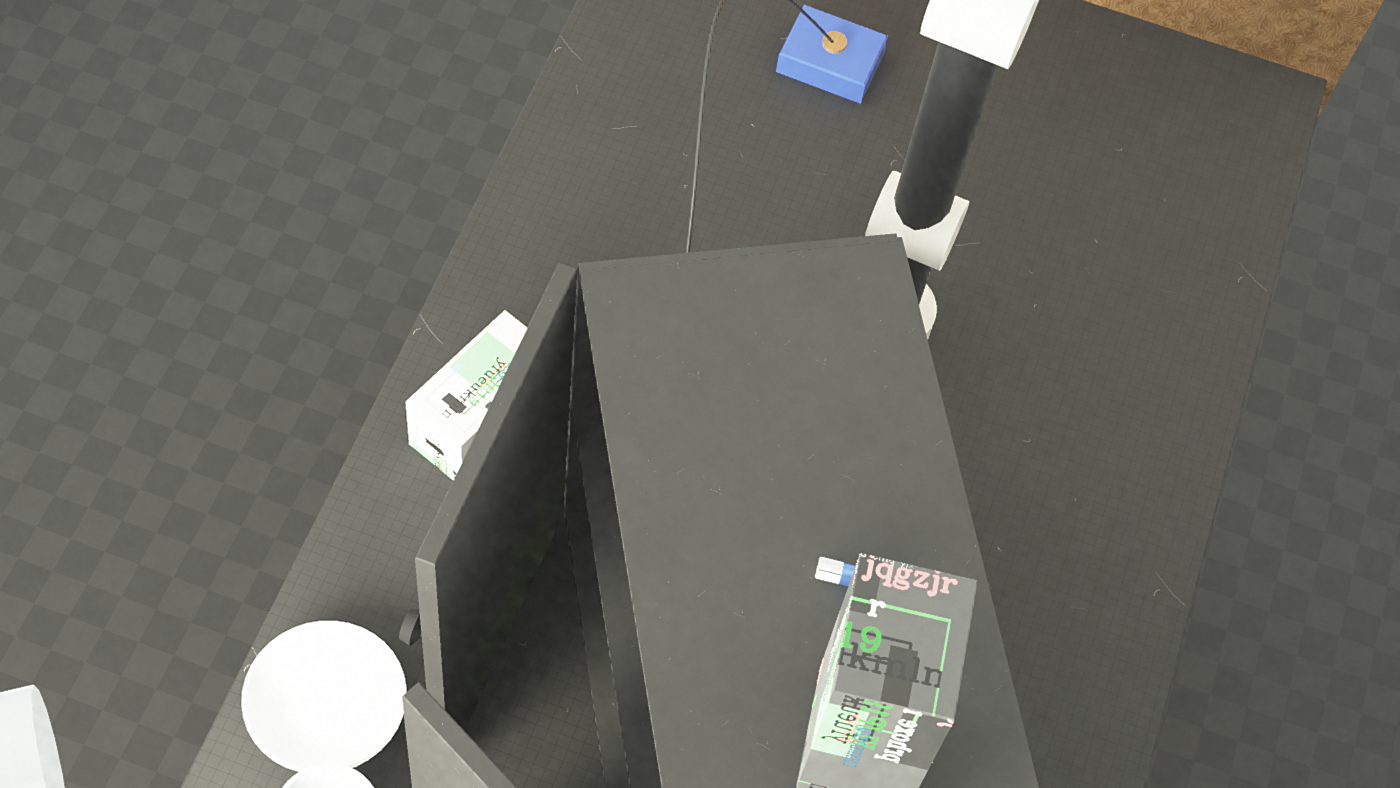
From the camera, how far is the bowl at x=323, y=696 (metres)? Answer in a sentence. The camera is 1.71 m from the bowl at x=323, y=696.
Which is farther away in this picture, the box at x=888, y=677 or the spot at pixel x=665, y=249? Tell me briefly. The spot at pixel x=665, y=249.
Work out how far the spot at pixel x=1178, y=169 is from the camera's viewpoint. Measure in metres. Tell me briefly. 2.05 m.
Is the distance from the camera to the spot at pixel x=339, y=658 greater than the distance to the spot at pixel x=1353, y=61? no
